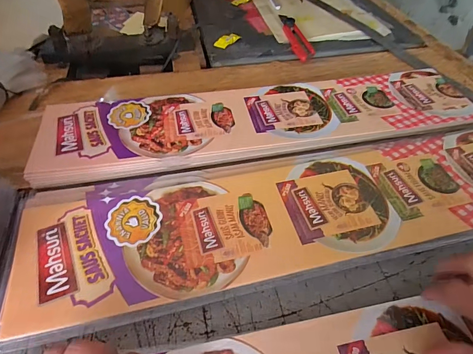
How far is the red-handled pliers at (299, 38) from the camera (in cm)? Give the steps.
Edge pixels: (279, 15), (308, 58)
True size across the line of sight ≈ 9.4 cm
Apparent size = √((308 − 279)² + (58 − 15)²) = 52 px
Focal length ≈ 330 px
Depth = focal length × true size / apparent size = 330 × 9.4 / 52 = 59.7 cm
